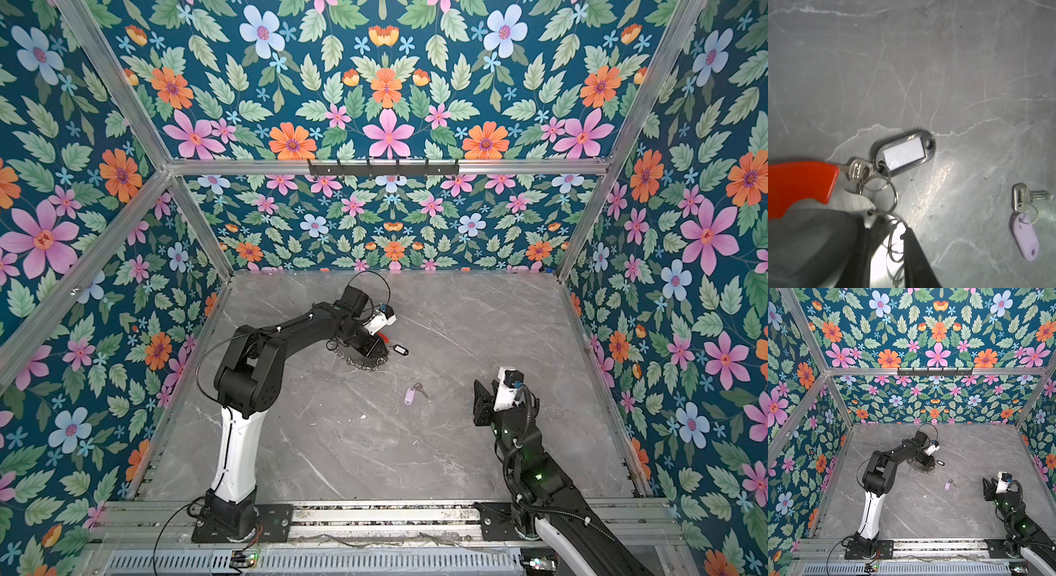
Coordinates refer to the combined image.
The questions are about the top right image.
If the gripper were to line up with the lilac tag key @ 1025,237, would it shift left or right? right
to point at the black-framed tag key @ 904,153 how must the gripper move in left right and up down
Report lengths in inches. 0.5 inches to the right / 1.3 inches up
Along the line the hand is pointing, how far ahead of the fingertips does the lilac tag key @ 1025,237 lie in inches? 1.4 inches
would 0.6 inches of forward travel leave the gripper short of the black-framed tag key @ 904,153 yes
